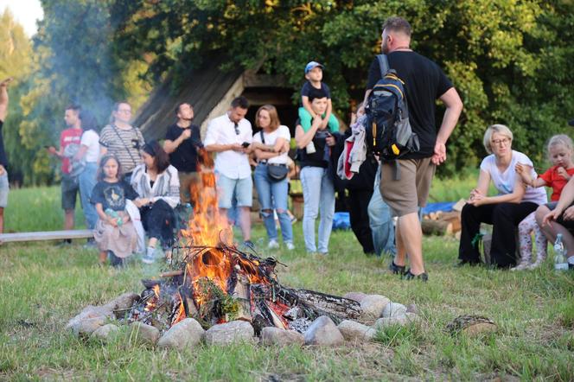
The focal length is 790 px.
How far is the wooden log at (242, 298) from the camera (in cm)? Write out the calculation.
Opposite edges: (240, 275), (243, 320)
Physical size ≈ 32.6 cm
Size in pixels = √((243 − 240)² + (320 − 275)²) = 45 px
Depth = focal length × physical size ÷ size in pixels = 790 × 32.6 ÷ 45 = 572.3 cm
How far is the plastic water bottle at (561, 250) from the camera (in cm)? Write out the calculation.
Opposite edges: (560, 233), (561, 270)
Physical size ≈ 38.1 cm
Size in pixels = √((561 − 560)² + (270 − 233)²) = 37 px
Depth = focal length × physical size ÷ size in pixels = 790 × 38.1 ÷ 37 = 813.5 cm
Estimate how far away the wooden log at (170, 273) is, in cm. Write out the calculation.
Opposite edges: (159, 275), (183, 272)
Physical size ≈ 18.0 cm
Size in pixels = √((183 − 159)² + (275 − 272)²) = 24 px
Depth = focal length × physical size ÷ size in pixels = 790 × 18.0 ÷ 24 = 592.5 cm
